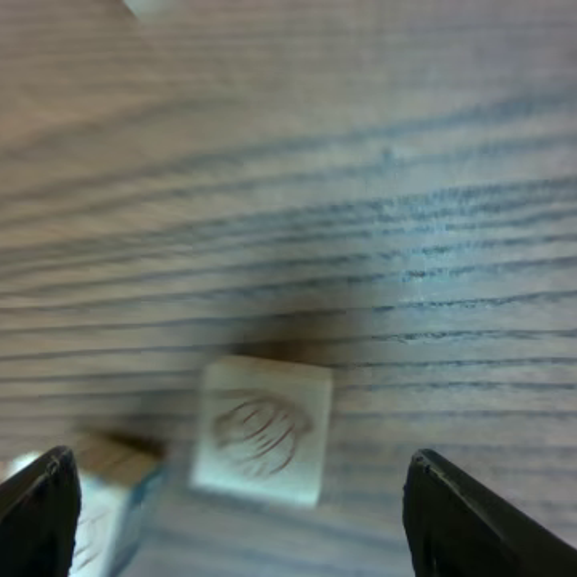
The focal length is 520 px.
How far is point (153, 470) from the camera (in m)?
0.146
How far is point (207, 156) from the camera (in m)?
0.158
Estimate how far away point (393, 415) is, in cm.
14.4
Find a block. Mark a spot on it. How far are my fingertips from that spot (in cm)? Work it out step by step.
Where the fingertips would meet: pixel (238, 477), depth ≈ 9.5 cm
Block: pixel (266, 398), depth ≈ 15.1 cm
Ahead = object depth - fingertip depth = 15.1 - 9.5 = 5.6 cm
Right of the fingertips ≈ 0.8 cm
Down from the fingertips ≈ -0.2 cm
Distance = √(ahead² + right² + down²) = √(5.6² + 0.8² + (-0.2)²) = 5.7 cm
